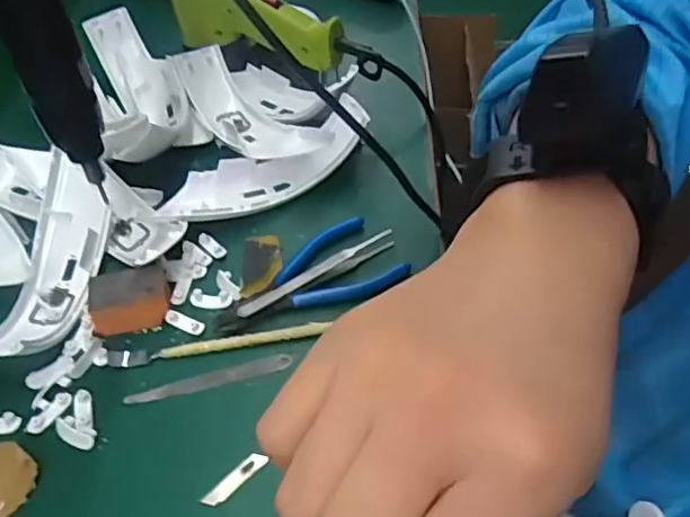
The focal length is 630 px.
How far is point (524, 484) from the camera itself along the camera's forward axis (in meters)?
0.152

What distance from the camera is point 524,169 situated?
0.794 feet

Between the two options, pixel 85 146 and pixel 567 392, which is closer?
pixel 567 392

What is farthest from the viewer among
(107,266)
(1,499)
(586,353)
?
(107,266)

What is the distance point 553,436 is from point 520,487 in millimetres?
15

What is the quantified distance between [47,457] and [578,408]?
11.14 inches

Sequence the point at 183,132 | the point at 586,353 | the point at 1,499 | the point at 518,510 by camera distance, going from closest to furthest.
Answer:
the point at 518,510
the point at 586,353
the point at 1,499
the point at 183,132

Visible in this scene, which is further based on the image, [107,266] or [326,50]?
[326,50]

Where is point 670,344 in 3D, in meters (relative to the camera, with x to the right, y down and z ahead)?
(0.185, 0.049, 0.363)

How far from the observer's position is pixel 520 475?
0.501 feet

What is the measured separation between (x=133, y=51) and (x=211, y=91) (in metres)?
0.088

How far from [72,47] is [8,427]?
0.209 metres

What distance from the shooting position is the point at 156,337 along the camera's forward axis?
38.4cm

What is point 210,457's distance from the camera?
34.6cm

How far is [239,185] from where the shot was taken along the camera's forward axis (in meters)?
0.477

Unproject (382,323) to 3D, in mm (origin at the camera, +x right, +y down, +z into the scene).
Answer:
(12, 21, 198)

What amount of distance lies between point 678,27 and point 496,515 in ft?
0.806

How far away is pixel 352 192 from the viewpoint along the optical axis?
478 millimetres

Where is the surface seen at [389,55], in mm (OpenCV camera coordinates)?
(42, -196, 610)

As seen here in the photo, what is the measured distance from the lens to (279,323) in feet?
1.270

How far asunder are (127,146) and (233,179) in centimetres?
7.9

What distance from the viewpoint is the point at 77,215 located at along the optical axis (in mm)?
441

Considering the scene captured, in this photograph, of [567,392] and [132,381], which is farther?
[132,381]
